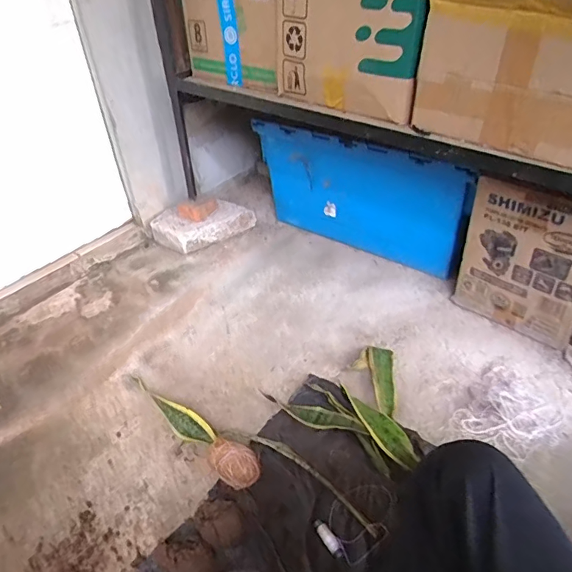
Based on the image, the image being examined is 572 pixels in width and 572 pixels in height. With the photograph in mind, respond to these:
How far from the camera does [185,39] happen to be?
1136 millimetres

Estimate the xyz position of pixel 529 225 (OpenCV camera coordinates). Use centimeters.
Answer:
(44.2, -11.0, 83.9)

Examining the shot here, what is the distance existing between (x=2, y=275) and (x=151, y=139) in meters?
0.52

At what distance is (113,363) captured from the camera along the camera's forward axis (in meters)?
1.00

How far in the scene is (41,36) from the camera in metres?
1.02

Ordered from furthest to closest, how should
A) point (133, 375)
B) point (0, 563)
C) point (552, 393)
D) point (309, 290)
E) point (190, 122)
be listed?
point (190, 122) → point (309, 290) → point (133, 375) → point (552, 393) → point (0, 563)

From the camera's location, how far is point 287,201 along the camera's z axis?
51.99 inches

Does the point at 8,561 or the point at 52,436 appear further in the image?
the point at 52,436

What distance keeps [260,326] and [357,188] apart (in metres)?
0.41

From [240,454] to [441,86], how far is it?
676 mm

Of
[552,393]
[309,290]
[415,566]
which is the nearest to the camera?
[415,566]

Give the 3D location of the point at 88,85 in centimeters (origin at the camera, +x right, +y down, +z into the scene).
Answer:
(-48.2, -48.9, 112.2)

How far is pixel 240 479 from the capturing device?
72.1 centimetres

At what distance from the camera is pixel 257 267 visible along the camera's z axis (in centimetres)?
124.1

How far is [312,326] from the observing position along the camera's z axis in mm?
1053

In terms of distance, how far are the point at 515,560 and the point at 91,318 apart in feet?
3.22

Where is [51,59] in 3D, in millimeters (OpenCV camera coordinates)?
(-541, -523, 1058)

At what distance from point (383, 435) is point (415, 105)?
0.57m

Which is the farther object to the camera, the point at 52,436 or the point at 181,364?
the point at 181,364

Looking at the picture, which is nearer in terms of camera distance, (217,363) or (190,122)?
(217,363)

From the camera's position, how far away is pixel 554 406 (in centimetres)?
82.0

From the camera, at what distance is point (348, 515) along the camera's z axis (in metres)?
0.70

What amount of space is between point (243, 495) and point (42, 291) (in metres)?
0.80
